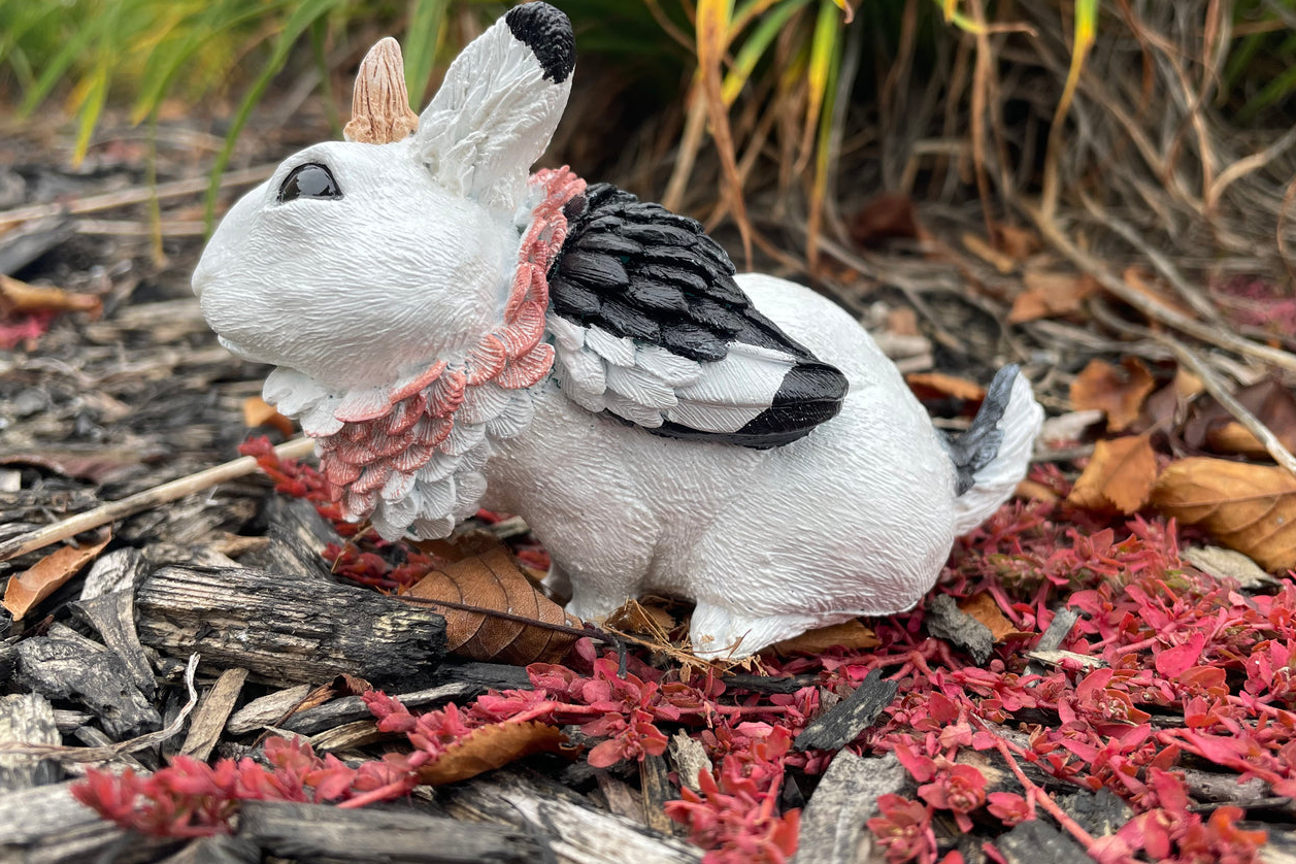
> How big is the gray driftwood piece at <287, 625> along its longest side?
4.5 centimeters
> With the gripper opened to 3 centimeters, will the gray driftwood piece at <287, 625> fit between the fingers?
Yes
> Checking: how far is the white resin figurine at <586, 367> from my camera right now?
19.1 centimeters
> Work out whether the charred wood chip at <387, 840> or the gray driftwood piece at <287, 625> is the more distant one.
The gray driftwood piece
